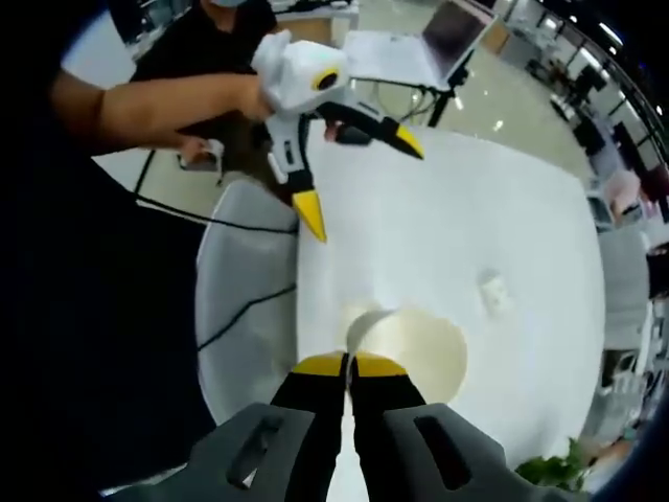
**How much distance separates the camera from the surface at (287, 304)?
A. 417 mm
B. 829 mm**
A.

**The surface at (446, 169) is how far from the camera?
A. 238 mm
B. 481 mm
C. 975 mm**
B.

**The surface at (521, 143) or the surface at (284, 287), farther from camera?
A. the surface at (284, 287)
B. the surface at (521, 143)**
B.

